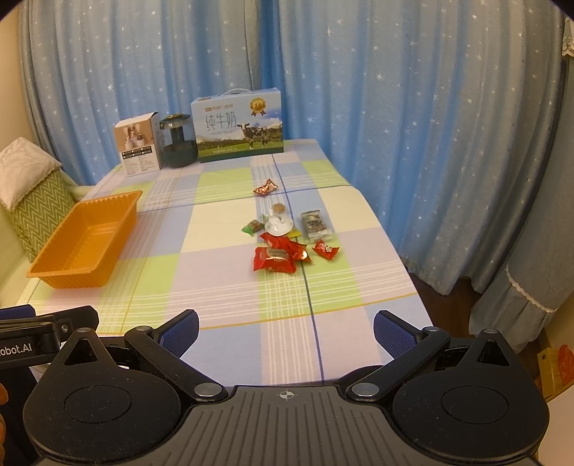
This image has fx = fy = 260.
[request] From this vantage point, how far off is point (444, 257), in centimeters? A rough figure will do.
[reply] Looks like 118 centimeters.
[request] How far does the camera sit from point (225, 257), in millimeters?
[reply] 466 millimeters, roughly.
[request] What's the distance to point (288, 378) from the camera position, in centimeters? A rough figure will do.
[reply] I'd estimate 30 centimeters.
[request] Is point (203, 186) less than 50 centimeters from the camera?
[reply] no
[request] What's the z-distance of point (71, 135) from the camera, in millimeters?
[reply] Roughly 1098 millimeters from the viewpoint.
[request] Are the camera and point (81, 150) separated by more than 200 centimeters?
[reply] no
